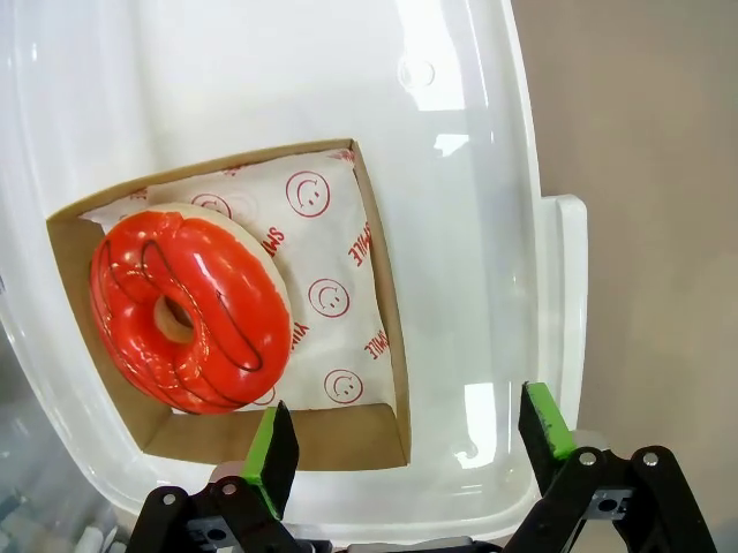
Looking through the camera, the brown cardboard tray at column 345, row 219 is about 15.7 centimetres away.
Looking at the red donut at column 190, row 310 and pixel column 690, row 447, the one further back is pixel column 690, row 447.
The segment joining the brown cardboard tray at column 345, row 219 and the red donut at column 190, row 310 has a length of 6.7 centimetres.
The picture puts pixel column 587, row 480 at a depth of 8.0 centimetres.
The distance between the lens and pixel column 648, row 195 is 14.8 centimetres.
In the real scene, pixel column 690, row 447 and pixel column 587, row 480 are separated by 20.2 centimetres, point to point.
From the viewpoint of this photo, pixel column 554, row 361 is 15.1 centimetres away.
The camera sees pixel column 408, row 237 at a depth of 15.9 centimetres.
